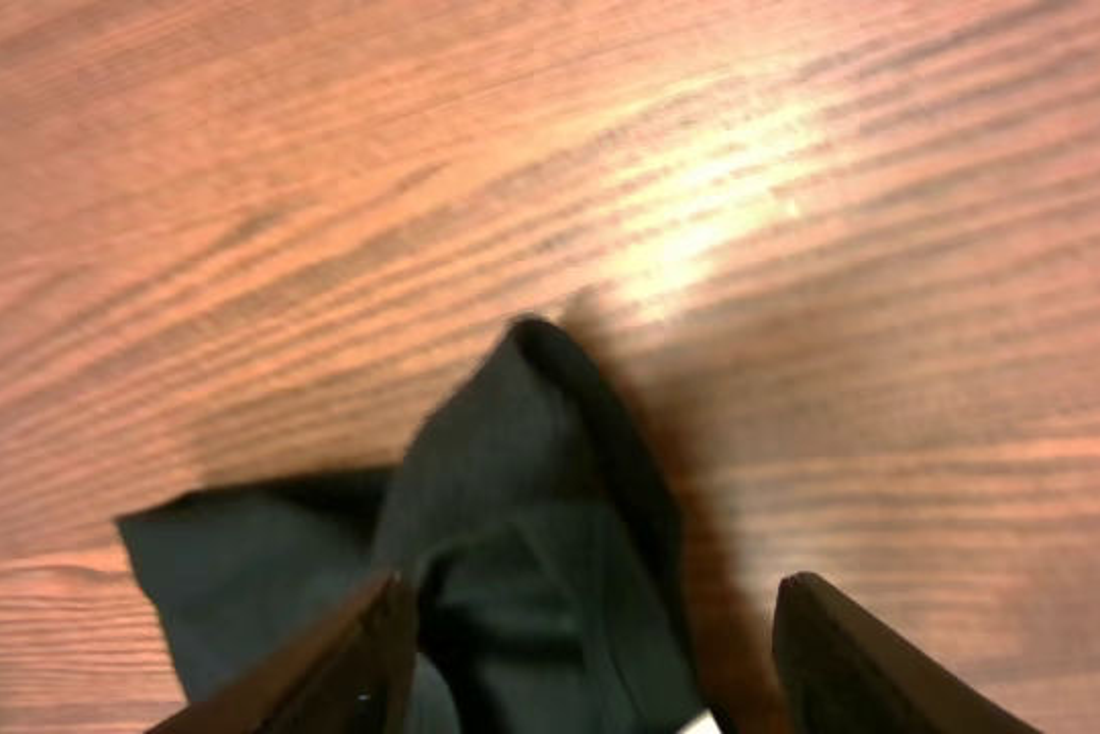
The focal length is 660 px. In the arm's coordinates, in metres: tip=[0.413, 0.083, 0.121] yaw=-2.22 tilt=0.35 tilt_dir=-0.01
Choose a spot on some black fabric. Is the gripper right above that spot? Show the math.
Black fabric: at (520, 518)
Where the gripper would land: (677, 413)
Gap right in the picture ≈ -0.035 m
Gap up in the picture ≈ -0.018 m
Picture right, in the arm's axes = (cos(yaw), sin(yaw)) = (cos(-2.22), sin(-2.22)) = (-0.605, -0.797)
Picture up, in the arm's axes = (-sin(yaw), cos(yaw)) = (0.797, -0.605)
Move = gap right × picture right + gap up × picture up = -0.035 × (-0.605, -0.797) + (-0.018) × (0.797, -0.605) = (0.007, 0.039) m
Goal = tip + move = (0.413, 0.083) + (0.007, 0.039) = (0.420, 0.122) m
Length of the move = √(0.007² + 0.039²) = 0.040 m
Lined up (within 0.02 m)? 0.040 ≥ 0.02, so no
